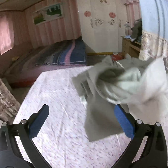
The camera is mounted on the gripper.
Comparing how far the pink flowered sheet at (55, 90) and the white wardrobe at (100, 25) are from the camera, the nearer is the pink flowered sheet.
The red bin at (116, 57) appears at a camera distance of 5.9 feet.
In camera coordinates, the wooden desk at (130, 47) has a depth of 4.8 feet.
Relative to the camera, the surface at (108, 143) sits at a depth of 0.5 feet.
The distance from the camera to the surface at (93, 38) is 7.1 feet.
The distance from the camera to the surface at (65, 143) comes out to 0.5 feet.
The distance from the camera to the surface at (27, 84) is 4.8 feet.
